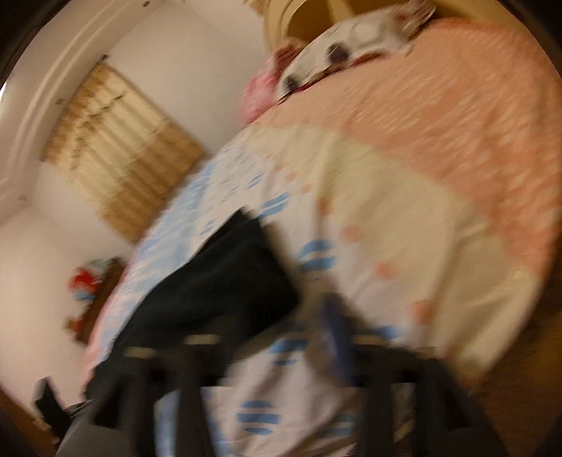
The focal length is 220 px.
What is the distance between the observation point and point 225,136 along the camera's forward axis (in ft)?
6.895

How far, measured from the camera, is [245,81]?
6.006ft

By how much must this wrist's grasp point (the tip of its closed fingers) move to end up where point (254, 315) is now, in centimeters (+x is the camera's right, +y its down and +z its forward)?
(-2.0, 1.0, 0.3)

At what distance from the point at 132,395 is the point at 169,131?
2.480m

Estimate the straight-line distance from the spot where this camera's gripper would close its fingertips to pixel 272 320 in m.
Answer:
0.015

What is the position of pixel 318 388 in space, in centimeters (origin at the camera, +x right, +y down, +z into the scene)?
(1.8, 7.5, 9.2)

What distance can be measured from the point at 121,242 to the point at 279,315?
3.023 m

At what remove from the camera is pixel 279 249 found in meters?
0.159

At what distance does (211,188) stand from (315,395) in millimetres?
447

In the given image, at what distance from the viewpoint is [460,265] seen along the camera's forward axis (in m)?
0.076

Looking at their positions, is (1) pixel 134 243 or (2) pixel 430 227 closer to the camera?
(2) pixel 430 227

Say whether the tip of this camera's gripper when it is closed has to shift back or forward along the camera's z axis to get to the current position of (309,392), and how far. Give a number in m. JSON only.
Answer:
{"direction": "back", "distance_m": 0.036}

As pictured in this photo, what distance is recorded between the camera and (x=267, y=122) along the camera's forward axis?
556 millimetres

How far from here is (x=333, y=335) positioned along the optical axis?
81mm

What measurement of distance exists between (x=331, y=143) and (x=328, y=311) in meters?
0.152

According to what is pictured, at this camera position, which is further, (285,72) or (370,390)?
(285,72)

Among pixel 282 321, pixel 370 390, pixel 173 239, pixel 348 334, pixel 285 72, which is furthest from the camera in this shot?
pixel 285 72

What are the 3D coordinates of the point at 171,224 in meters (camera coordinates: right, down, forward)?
(-0.332, -0.052, 0.582)

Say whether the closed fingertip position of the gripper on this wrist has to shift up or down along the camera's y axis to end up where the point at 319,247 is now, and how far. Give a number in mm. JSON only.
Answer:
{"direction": "up", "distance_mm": 33}

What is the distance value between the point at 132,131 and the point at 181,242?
2365 mm

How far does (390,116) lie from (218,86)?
7.851ft

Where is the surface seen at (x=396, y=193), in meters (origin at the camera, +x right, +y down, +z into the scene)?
(0.070, -0.030, 0.118)

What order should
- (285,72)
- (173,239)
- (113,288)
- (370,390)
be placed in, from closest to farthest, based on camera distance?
(370,390), (173,239), (285,72), (113,288)

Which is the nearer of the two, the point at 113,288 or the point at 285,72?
the point at 285,72

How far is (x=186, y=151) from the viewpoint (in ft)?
6.599

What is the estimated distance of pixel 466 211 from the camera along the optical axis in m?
0.083

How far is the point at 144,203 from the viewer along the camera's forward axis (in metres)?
2.109
